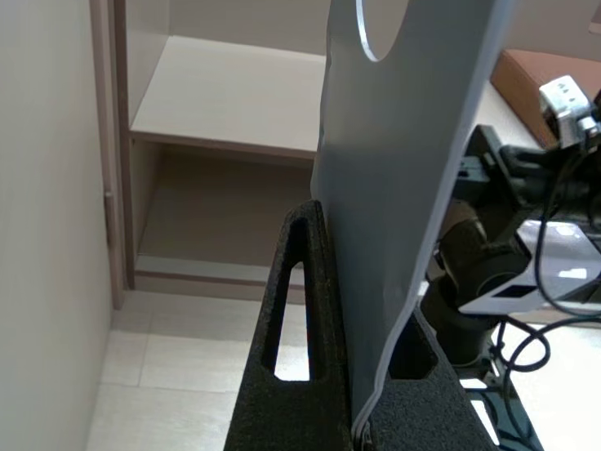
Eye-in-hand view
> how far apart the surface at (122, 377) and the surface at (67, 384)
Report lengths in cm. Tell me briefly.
Roughly 28.1cm in a straight line.
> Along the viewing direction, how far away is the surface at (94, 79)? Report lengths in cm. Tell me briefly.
It's 82.1cm away.
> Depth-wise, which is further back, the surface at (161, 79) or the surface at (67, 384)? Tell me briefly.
The surface at (161, 79) lies farther out.
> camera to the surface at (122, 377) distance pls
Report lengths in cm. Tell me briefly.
Estimated at 102.9cm.
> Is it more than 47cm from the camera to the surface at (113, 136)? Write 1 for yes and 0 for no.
1
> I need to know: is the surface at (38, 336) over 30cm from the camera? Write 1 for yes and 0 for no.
1
